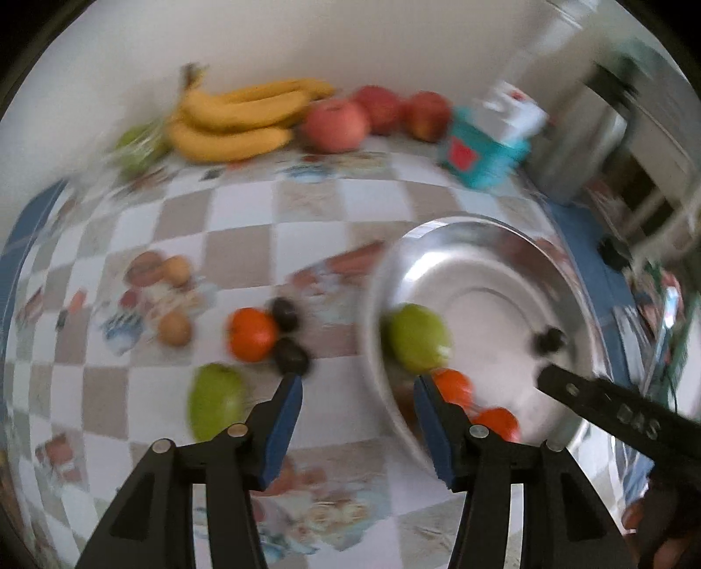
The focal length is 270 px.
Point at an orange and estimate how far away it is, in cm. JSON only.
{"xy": [252, 331], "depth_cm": 15.7}
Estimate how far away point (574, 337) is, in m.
0.201
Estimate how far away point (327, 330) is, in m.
0.194
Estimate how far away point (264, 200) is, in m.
0.235
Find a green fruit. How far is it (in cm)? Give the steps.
Location: (419, 338)
Endpoints: (391, 346), (446, 327)
Size in the image = sqrt((446 - 391)^2 + (346 - 327)^2) = 58 px
True size ≈ 3.9 cm
Distance = focal length * true size / size in the image = 270 * 3.9 / 58 = 18.2 cm
